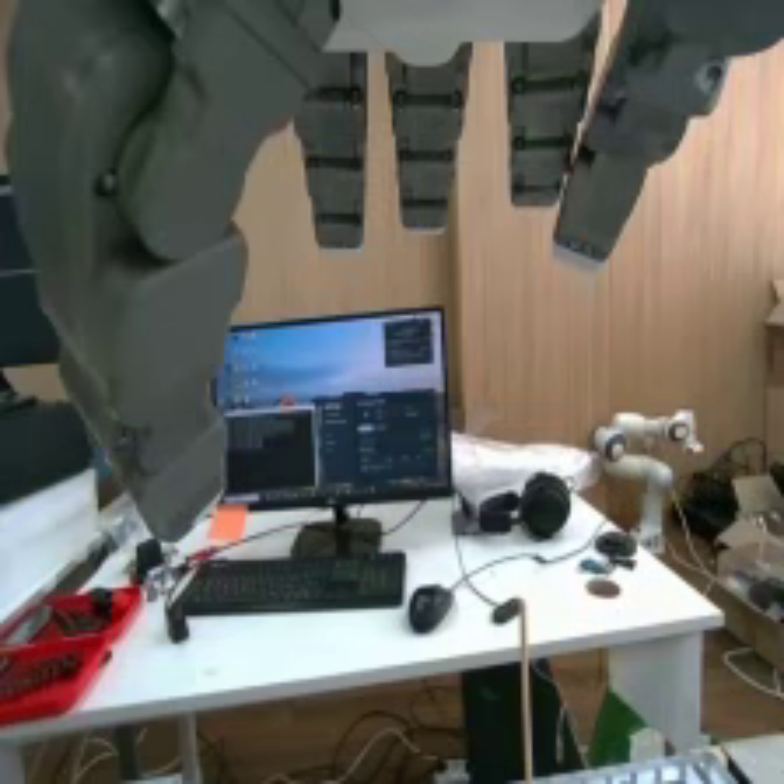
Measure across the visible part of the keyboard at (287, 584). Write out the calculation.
Actual span ≈ 43.6 cm
Opposite edges: (186, 589), (403, 580)
Span in pixels = √((403 - 186)² + (589 - 580)²) = 217 px
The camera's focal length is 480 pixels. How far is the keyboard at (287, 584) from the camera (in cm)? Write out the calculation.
Depth = focal length · actual span / span in pixels = 480 · 43.6 / 217 = 96.4 cm
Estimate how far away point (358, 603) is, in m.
0.886
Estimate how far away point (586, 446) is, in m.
2.755
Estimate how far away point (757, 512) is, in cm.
235.4
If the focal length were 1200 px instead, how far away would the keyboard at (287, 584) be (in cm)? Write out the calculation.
Depth = focal length · actual span / span in pixels = 1200 · 43.6 / 217 = 241.1 cm
